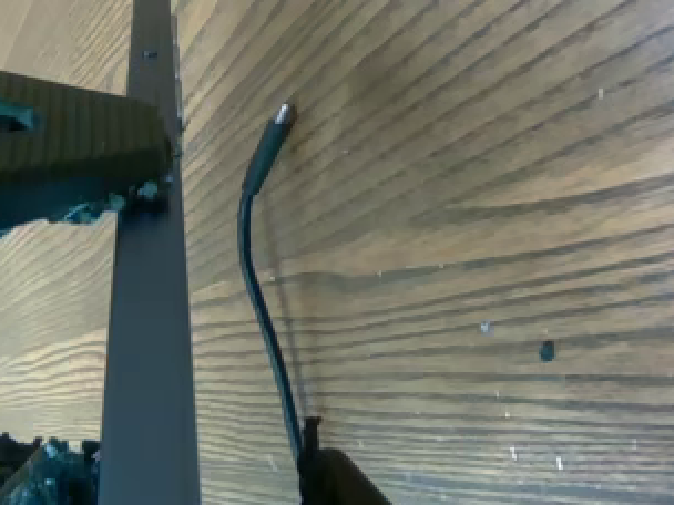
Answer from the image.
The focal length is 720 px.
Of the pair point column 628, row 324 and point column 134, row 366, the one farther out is point column 628, row 324.
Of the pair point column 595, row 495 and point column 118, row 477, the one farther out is point column 595, row 495.
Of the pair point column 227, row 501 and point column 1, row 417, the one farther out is point column 1, row 417.
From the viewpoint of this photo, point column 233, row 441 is 11.9 inches away.
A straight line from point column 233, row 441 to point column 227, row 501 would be 1.2 inches long.
